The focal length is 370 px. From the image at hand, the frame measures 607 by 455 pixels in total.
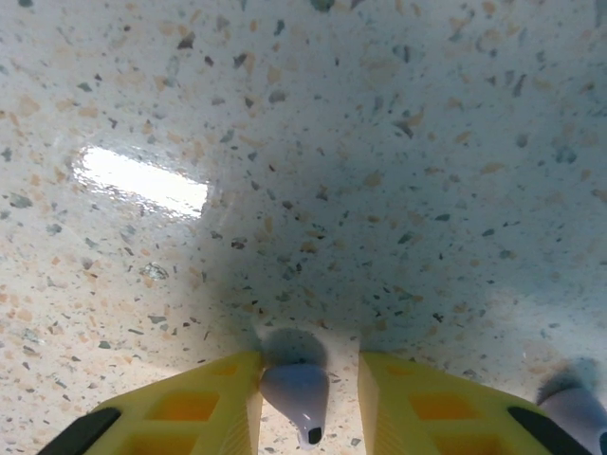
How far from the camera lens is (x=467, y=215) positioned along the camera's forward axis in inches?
2.80

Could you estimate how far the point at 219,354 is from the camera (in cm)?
9.2

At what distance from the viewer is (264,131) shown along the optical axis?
0.066 metres

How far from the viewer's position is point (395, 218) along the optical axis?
0.237 ft

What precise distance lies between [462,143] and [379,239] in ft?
0.076

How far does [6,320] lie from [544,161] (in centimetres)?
12.4

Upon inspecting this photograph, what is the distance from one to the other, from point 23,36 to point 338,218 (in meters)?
0.062

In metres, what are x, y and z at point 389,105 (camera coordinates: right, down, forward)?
(0.014, -0.021, 0.063)

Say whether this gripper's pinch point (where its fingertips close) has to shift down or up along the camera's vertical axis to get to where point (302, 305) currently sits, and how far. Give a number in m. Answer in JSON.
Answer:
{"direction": "up", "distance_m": 0.018}

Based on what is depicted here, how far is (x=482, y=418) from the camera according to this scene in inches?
2.37

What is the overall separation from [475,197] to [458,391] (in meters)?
0.037

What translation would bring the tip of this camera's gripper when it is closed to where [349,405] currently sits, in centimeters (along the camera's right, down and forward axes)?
(1.0, 1.1, 0.4)

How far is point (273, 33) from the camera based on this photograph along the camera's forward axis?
59 millimetres

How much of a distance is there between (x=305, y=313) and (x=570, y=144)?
0.199ft

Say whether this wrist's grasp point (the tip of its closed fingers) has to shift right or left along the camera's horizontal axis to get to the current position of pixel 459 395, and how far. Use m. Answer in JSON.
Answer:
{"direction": "right", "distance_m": 0.027}

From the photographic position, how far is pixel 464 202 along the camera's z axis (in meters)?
0.070

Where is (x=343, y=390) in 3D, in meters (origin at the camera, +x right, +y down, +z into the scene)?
(0.010, 0.041, 0.095)

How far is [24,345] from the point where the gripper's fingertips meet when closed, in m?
0.073

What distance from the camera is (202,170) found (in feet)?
0.229

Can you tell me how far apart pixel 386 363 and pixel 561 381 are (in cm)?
4.6

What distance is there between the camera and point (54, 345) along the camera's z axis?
9.3 centimetres

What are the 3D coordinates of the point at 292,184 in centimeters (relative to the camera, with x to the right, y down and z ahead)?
(-0.2, -0.9, 7.0)
